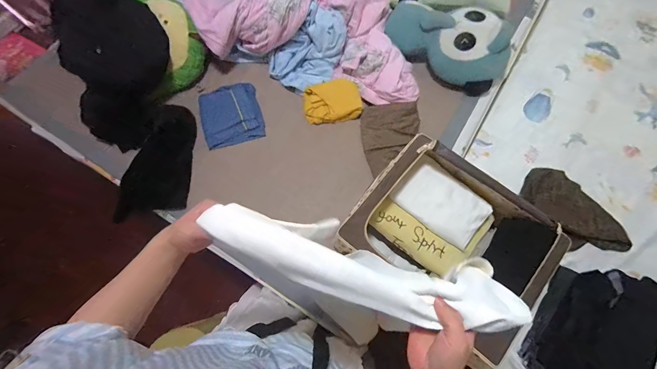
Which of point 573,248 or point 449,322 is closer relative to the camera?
point 449,322

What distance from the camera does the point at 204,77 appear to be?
1306 millimetres

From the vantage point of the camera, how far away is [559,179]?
102.7 cm

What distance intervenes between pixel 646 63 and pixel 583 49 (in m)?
0.301

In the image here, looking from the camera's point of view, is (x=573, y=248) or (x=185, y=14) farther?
(x=185, y=14)

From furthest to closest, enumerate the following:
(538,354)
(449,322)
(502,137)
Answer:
(502,137)
(538,354)
(449,322)

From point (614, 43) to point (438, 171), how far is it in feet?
3.875

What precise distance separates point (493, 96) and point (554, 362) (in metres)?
0.975

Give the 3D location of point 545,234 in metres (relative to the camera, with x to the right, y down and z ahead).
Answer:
(0.594, 0.136, 0.807)

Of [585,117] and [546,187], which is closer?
[546,187]

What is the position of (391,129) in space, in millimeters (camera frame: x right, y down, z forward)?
(241, -212, 1135)

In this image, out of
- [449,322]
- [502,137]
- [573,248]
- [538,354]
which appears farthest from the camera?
[502,137]

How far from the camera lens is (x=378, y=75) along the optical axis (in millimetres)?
1182

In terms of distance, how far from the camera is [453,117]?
118.4cm

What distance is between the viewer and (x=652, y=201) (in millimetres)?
1050

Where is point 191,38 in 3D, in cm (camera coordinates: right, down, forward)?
(-56.5, -60.2, 121.4)

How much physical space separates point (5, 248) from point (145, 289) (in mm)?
1080

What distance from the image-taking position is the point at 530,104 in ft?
3.950

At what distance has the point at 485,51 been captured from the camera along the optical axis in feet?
3.655

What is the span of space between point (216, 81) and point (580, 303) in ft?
5.092

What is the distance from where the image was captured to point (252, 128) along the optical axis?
117.9 cm

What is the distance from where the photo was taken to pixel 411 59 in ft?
4.109

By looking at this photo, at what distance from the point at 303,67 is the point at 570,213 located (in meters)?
1.121
